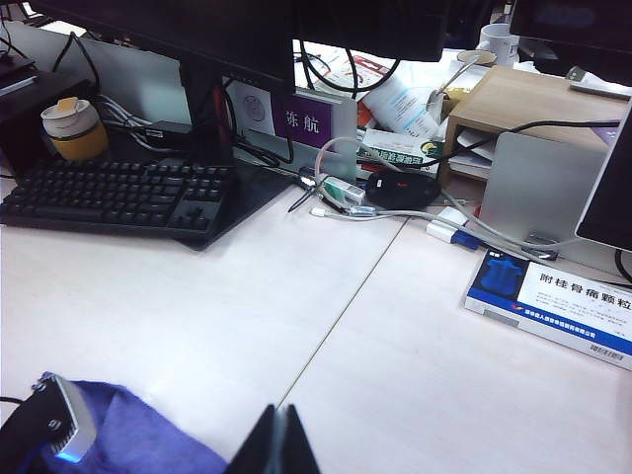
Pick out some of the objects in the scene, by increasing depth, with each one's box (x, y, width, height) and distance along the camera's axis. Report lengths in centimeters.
black monitor: [577, 108, 55, 143], 36.6 cm
blue cloth: [41, 381, 185, 93], 43.3 cm
black monitor: [31, 0, 263, 93], 44.1 cm
white blue medicine box: [465, 250, 167, 119], 51.1 cm
white cable: [310, 208, 246, 60], 60.6 cm
blue white usb adapter: [427, 207, 53, 43], 64.2 cm
black monitor: [292, 0, 158, 61], 64.8 cm
black keyboard: [0, 160, 236, 80], 66.7 cm
black computer mouse: [365, 170, 76, 40], 67.6 cm
yellow cup with lid: [40, 97, 69, 64], 73.3 cm
white mug: [476, 24, 43, 43], 94.8 cm

